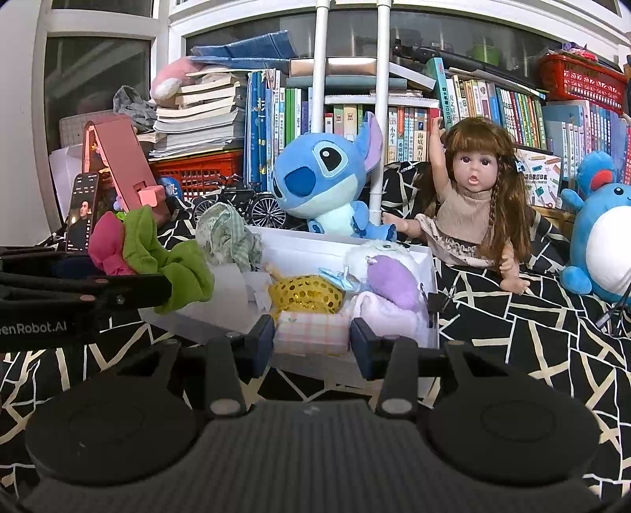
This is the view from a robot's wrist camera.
(1) camera distance: the point at (301,368) less than the point at (512,66)?
Solution: Yep
(2) The point at (176,163) — depth? No need to be exact.
Solution: 54 cm
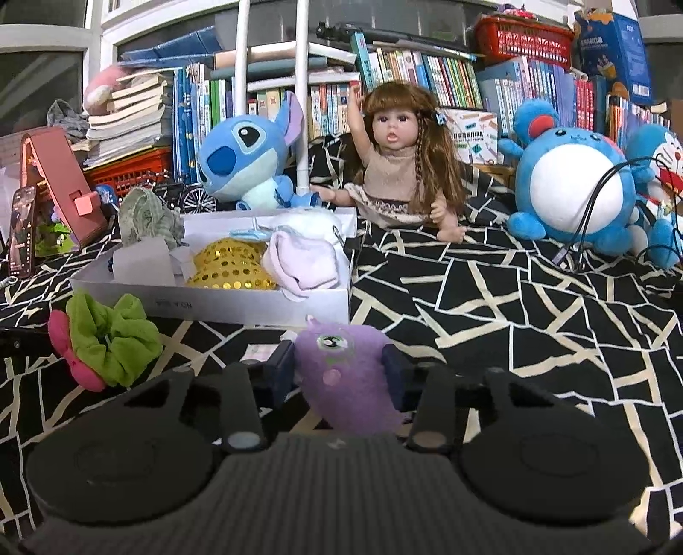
(3) camera distance: the point at (433,481) less than the point at (443,269)?
Solution: Yep
(4) The point at (207,349) — depth? No need to be exact.
Solution: 22 cm
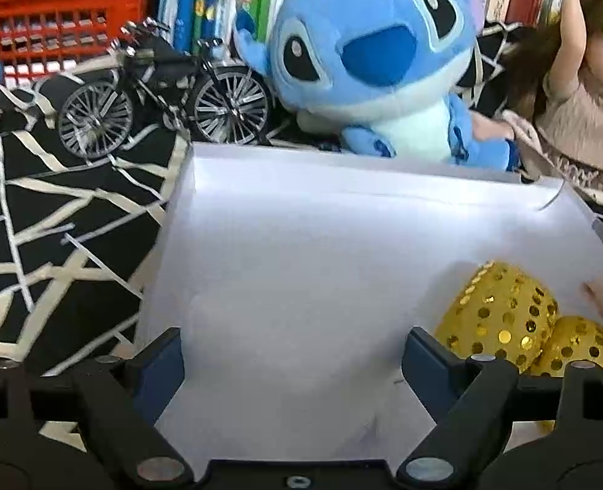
(5) camera distance: the point at (55,276) less than the point at (87,150)?
Solution: Yep
(6) The point at (245,425) — depth? No need to be exact.
Solution: 19 cm
